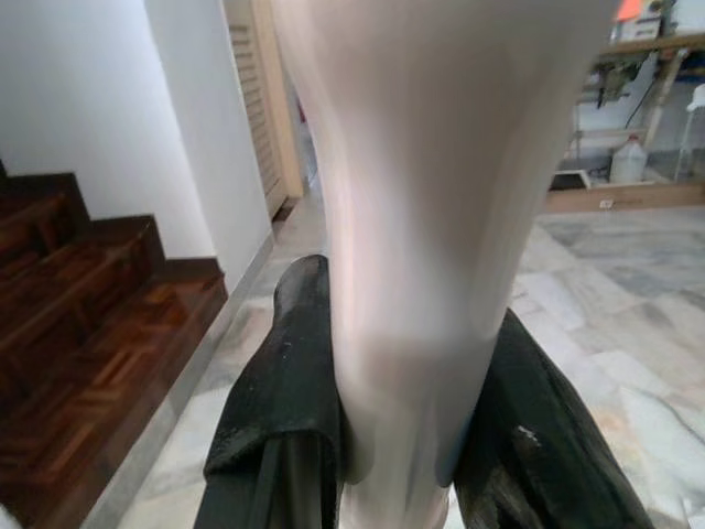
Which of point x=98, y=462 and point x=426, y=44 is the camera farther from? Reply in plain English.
Of point x=98, y=462 and point x=426, y=44, the more distant from the viewpoint is point x=98, y=462.

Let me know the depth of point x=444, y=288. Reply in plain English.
The camera sees point x=444, y=288 at a depth of 2.4 inches.

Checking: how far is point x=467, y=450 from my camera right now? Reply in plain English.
From the lens, point x=467, y=450 is about 2.6 inches away.

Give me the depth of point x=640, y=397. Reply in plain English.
The distance from the camera to point x=640, y=397 is 42.0 inches.

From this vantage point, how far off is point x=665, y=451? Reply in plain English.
Point x=665, y=451 sits 37.1 inches from the camera.

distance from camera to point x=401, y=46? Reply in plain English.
The range from the camera to point x=401, y=46 is 2.0 inches.

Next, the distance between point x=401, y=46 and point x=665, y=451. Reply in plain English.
Measured point to point, point x=401, y=46 and point x=665, y=451 are 46.2 inches apart.

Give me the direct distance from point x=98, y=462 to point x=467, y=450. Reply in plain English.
A straight line from point x=98, y=462 to point x=467, y=450 would be 40.3 inches long.

